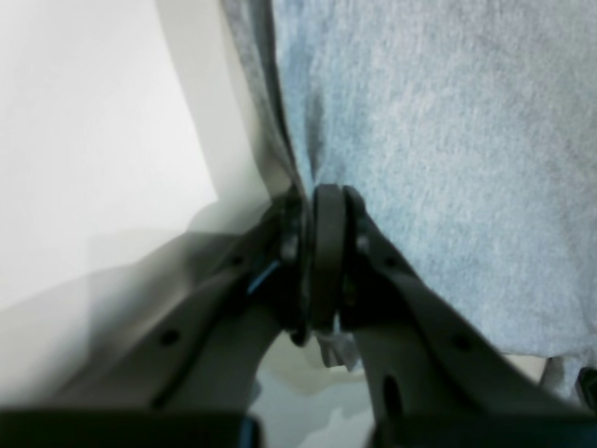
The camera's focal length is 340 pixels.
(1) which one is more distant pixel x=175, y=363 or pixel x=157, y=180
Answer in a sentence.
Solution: I think pixel x=157, y=180.
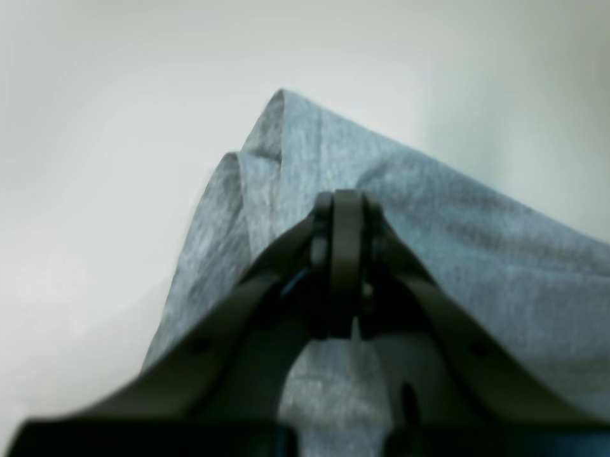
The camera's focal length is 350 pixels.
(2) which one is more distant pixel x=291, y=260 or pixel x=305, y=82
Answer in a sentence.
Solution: I think pixel x=305, y=82.
